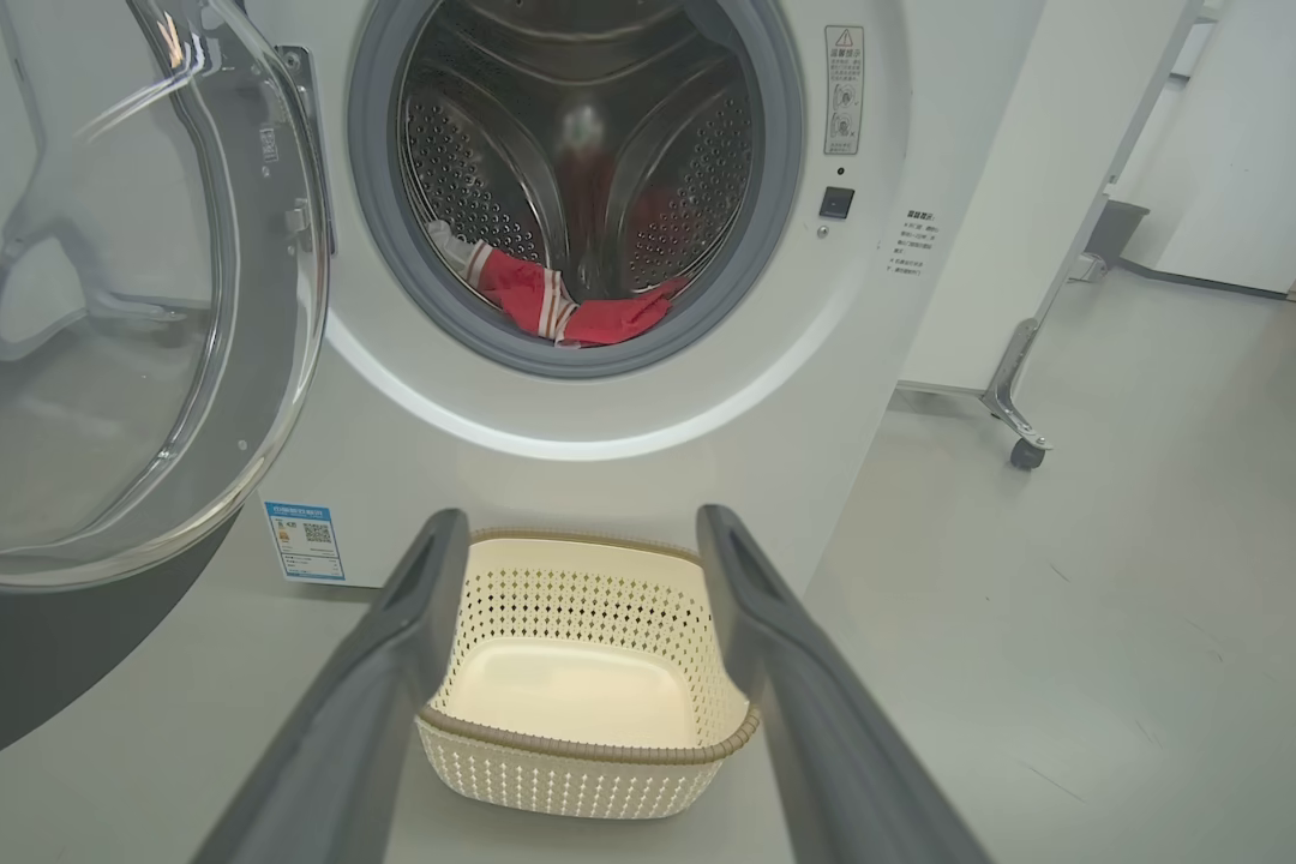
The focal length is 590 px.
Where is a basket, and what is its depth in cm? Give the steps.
Position in the image: (585, 721)
Opposite edges: (575, 815), (611, 544)
Size in pixels = √((611 - 575)² + (815 - 544)²) = 273 px
True size ≈ 23.4 cm
Distance = focal length × true size / size in pixels = 590 × 23.4 / 273 = 50.6 cm
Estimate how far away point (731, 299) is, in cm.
46.7
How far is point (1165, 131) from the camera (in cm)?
247.4
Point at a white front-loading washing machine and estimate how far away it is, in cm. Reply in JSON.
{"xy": [755, 157], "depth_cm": 40.9}
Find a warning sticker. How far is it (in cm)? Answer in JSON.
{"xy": [301, 523], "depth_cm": 59.1}
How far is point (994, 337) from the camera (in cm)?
111.2
